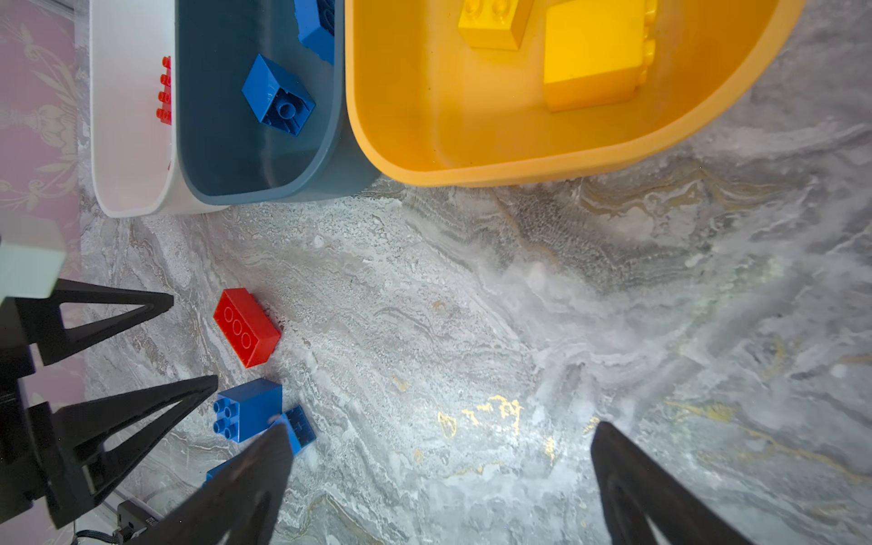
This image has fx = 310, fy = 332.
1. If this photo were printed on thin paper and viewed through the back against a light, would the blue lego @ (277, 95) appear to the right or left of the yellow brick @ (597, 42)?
right
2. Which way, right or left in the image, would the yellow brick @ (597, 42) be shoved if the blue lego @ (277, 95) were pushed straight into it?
right
